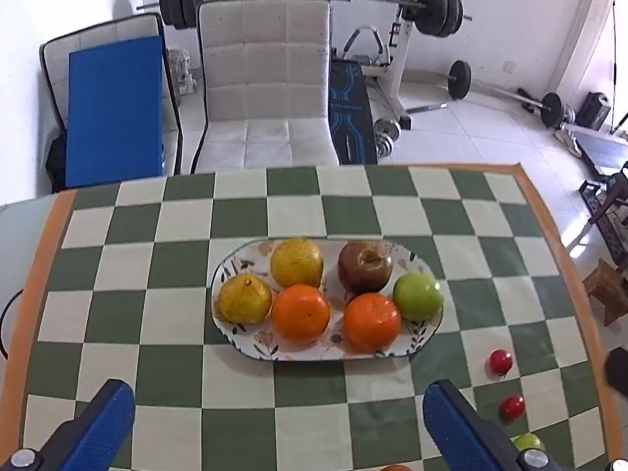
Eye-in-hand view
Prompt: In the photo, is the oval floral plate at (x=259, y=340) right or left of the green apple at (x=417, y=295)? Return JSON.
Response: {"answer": "left"}

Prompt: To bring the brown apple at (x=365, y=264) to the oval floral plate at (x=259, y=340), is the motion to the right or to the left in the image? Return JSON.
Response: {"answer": "left"}

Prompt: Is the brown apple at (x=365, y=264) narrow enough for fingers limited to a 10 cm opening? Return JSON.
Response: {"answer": true}

